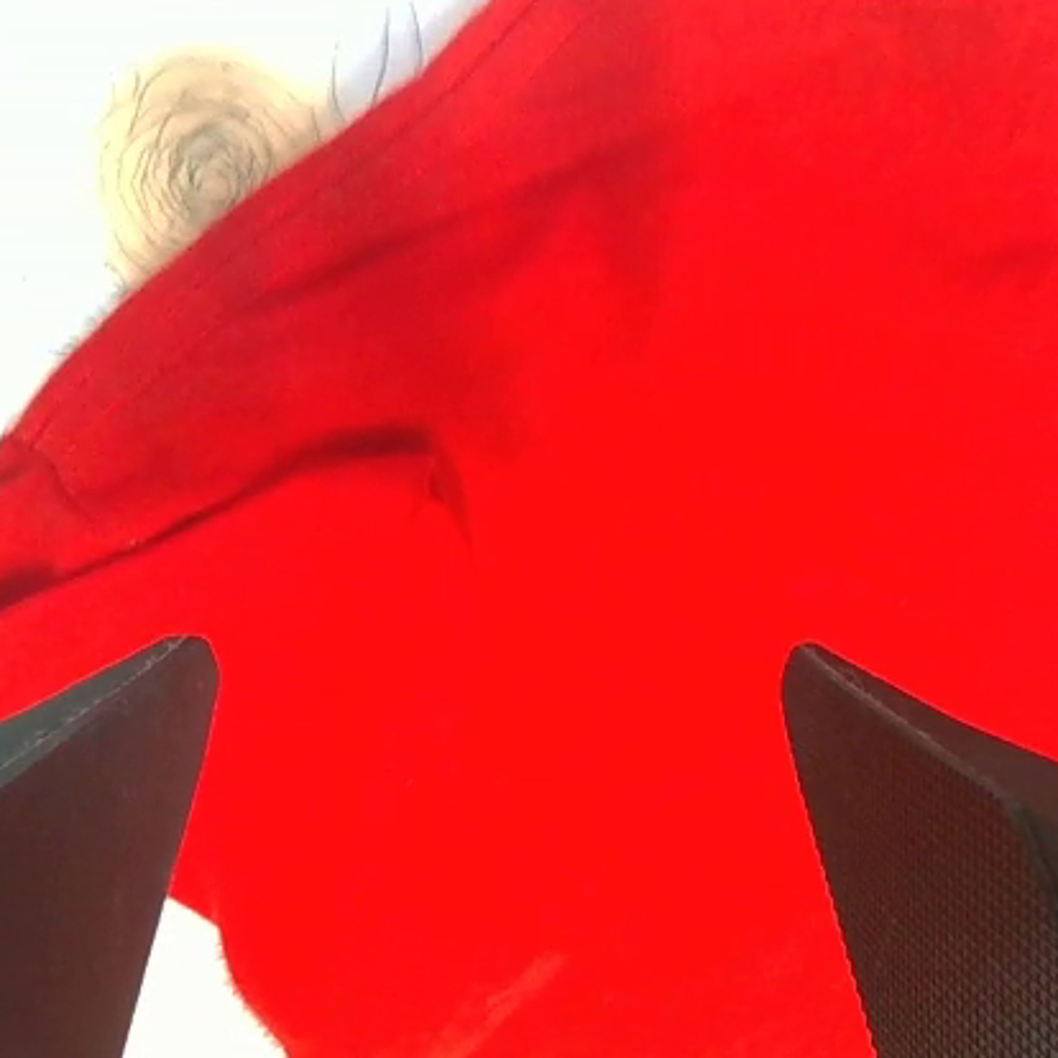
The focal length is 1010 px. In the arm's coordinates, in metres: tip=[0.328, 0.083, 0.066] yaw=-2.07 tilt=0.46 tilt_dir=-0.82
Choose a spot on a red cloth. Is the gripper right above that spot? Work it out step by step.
Red cloth: at (724, 435)
Going straight down, the gripper lands at: (455, 536)
Error right in the image ≈ 0.052 m
Error up in the image ≈ 0.017 m
Image right, in the arm's axes = (cos(yaw), sin(yaw)) = (cos(-2.07), sin(-2.07)) = (-0.479, -0.878)
Image up, in the arm's axes = (-sin(yaw), cos(yaw)) = (0.878, -0.479)
Move = error right × image right + error up × image up = 0.052 × (-0.479, -0.878) + 0.017 × (0.878, -0.479) = (-0.010, -0.054) m
Goal = tip + move = (0.328, 0.083) + (-0.010, -0.054) = (0.318, 0.029) m
Length of the move = √((-0.010)² + (-0.054)²) = 0.055 m
Lined up (within 0.02 m)? 0.055 ≥ 0.02, so no
